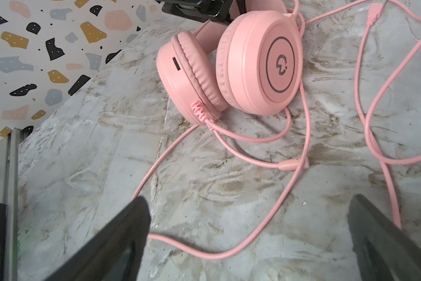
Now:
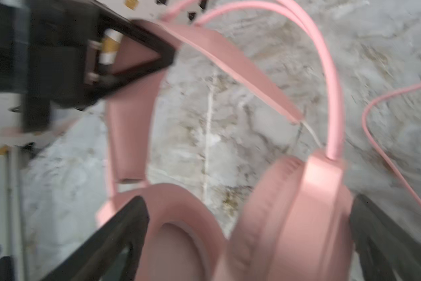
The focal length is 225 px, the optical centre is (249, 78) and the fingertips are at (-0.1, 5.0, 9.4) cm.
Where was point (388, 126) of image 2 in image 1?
[316, 41]
